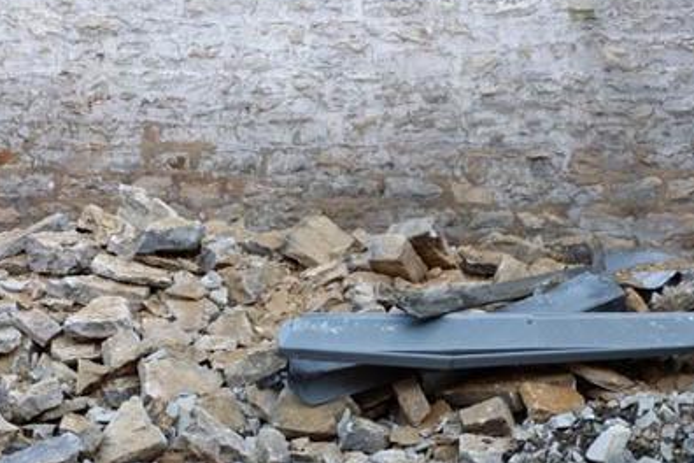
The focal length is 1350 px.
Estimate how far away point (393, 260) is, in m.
6.094
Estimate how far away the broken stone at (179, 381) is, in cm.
519.3
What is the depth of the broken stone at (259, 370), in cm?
525.8
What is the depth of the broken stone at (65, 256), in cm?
599.2
